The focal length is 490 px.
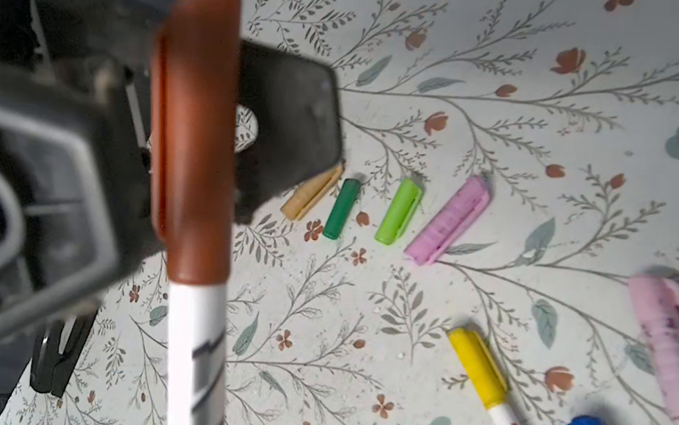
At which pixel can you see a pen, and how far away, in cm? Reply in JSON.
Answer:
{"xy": [191, 371], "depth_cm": 7.3}

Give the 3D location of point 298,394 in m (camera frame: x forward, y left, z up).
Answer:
(0.329, 0.029, -0.115)

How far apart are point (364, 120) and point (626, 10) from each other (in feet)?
0.504

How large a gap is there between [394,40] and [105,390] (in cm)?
38.2

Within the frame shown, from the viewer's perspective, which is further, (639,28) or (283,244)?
(283,244)

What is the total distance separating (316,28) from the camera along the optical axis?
46.9 cm

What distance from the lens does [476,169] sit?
0.336 m

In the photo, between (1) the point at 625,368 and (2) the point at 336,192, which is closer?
(1) the point at 625,368

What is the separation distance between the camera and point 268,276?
38.2cm

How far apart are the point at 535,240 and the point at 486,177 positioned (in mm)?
47

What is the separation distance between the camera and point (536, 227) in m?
0.305

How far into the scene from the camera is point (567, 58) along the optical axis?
0.338 metres

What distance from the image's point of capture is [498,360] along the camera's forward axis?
0.285 meters

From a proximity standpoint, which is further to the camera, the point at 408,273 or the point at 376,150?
the point at 376,150

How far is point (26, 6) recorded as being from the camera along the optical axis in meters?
0.105

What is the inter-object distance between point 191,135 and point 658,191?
0.887 ft

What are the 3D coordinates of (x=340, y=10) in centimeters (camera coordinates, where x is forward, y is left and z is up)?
(46.0, 0.5, 16.3)

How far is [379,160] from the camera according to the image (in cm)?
37.4
